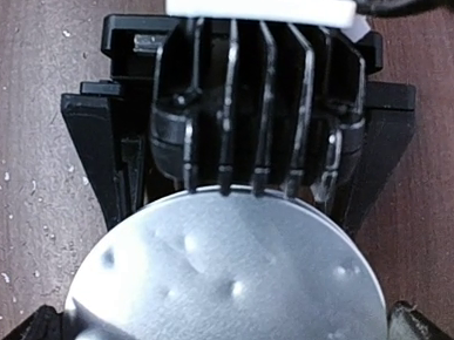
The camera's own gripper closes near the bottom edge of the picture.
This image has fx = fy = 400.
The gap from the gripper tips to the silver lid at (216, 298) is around 1.3 centimetres.
